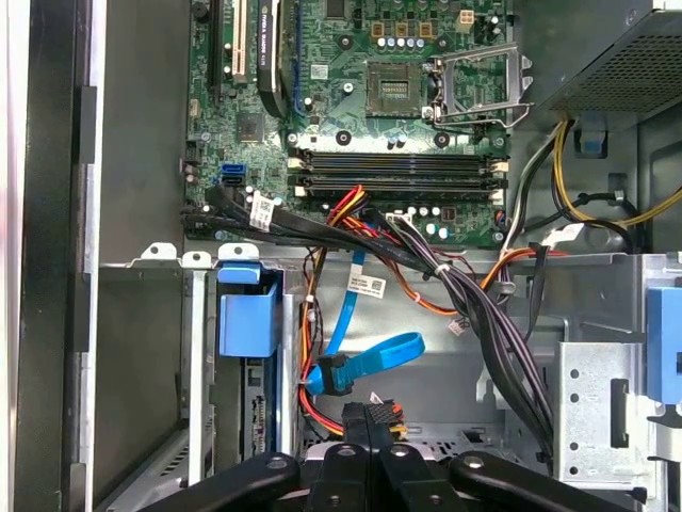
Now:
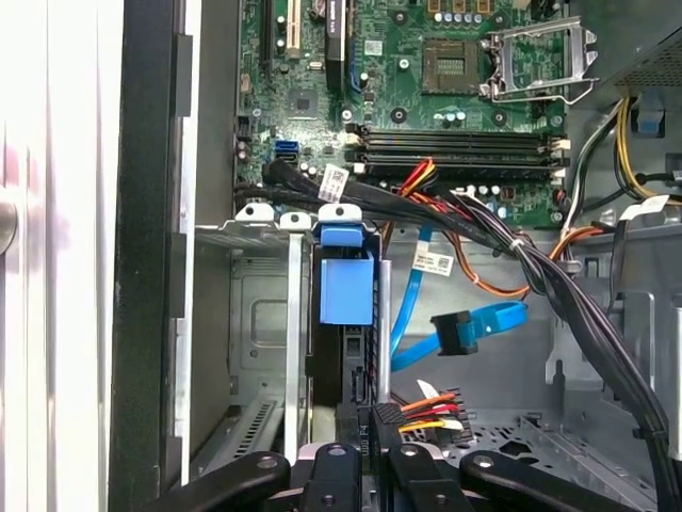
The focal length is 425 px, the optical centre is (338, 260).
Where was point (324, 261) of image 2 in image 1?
[223, 297]
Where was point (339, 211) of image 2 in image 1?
[238, 250]
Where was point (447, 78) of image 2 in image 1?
[390, 101]
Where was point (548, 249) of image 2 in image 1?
[487, 268]
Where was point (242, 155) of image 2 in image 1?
[190, 178]
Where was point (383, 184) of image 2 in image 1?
[325, 206]
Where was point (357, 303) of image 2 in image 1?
[254, 337]
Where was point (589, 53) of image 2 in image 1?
[525, 78]
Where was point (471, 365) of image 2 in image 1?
[416, 380]
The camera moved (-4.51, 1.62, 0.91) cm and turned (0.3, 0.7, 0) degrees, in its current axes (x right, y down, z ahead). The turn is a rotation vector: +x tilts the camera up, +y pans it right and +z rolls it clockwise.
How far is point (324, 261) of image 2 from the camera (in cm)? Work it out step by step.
Same point in image 1: (223, 297)
Lens distortion: small
Corrected for the turn = (223, 297) rotated by (-0.3, -0.7, 0) degrees = (217, 299)
Parallax in x = 217 − 324 = -107 px
Pixels from centre = 217 − 338 = -121 px
Depth = (focal length × move right − pixels from centre × move ahead) ÷ parallax = (425 × (-4.51) − (-121) × 0.91) ÷ (-107) = (-1916.75 − (-110.11)) ÷ (-107) = -1806.64 ÷ (-107) = 16.9 cm
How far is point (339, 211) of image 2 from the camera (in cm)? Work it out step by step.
Same point in image 1: (238, 250)
Lens distortion: small
Corrected for the turn = (238, 250) rotated by (-0.3, -0.7, 0) degrees = (233, 252)
Parallax in x = 233 − 339 = -106 px
Pixels from centre = 233 − 338 = -105 px
Depth = (focal length × move right − pixels from centre × move ahead) ÷ parallax = (425 × (-4.51) − (-105) × 0.91) ÷ (-106) = (-1916.75 − (-95.55)) ÷ (-106) = -1821.2 ÷ (-106) = 17.2 cm
